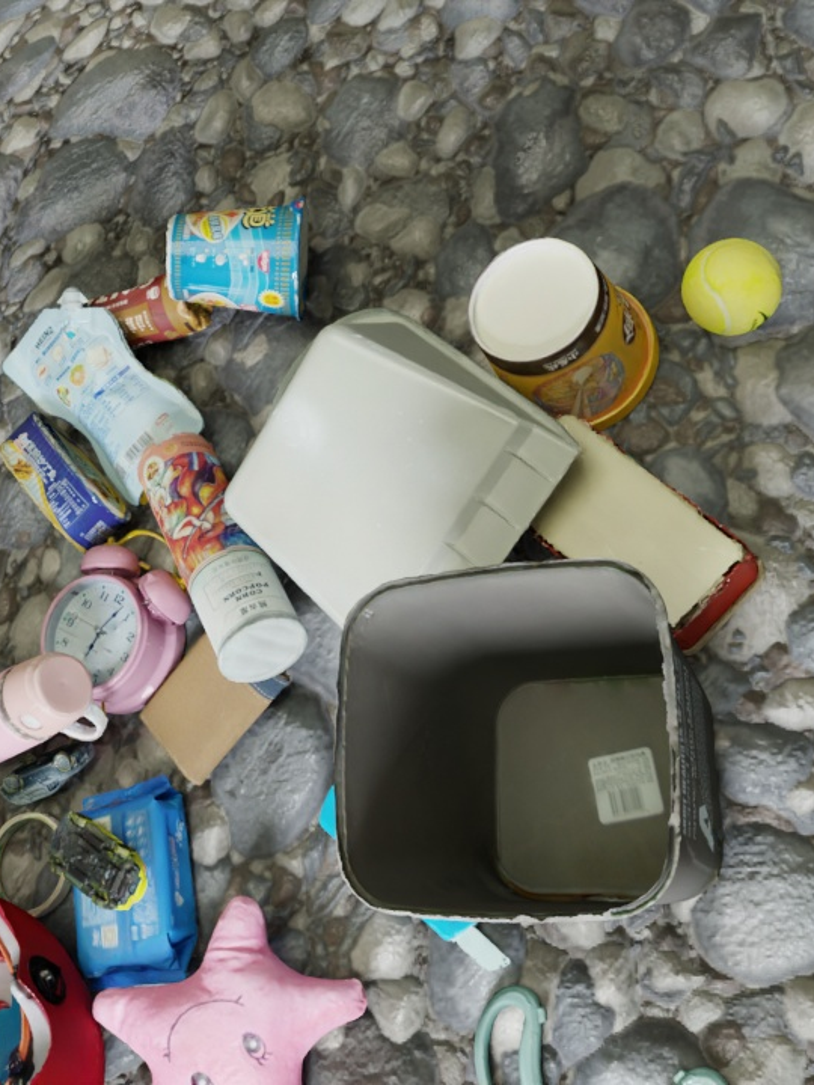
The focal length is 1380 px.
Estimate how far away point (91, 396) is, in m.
1.183
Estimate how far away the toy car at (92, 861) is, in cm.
104.8
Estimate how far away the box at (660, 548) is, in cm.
93.8
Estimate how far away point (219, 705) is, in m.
1.082
